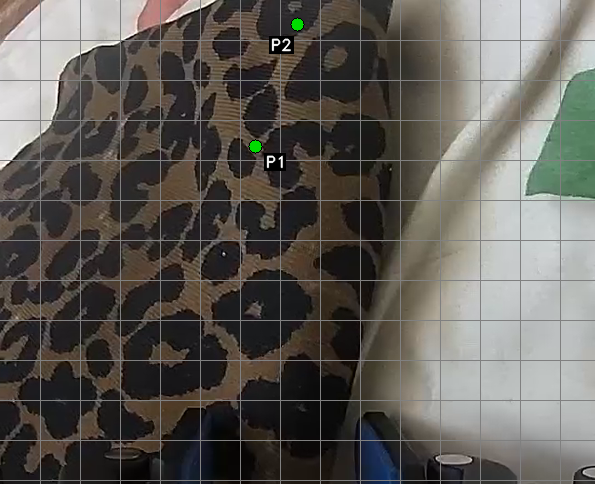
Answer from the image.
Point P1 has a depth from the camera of 16 centimetres.
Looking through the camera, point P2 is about 16 centimetres away.
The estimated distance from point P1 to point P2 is 3 centimetres.
